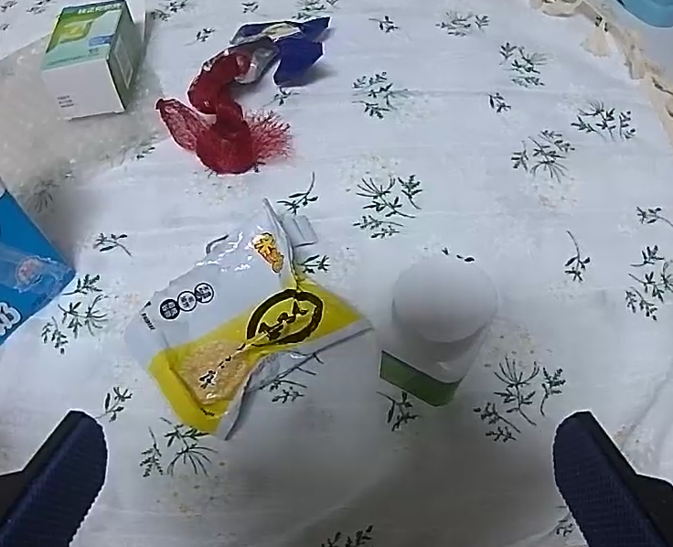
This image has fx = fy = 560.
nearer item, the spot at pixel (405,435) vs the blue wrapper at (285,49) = The spot at pixel (405,435)
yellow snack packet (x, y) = (253,328)
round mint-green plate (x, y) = Round mint-green plate not visible
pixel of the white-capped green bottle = (436,324)
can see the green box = 1
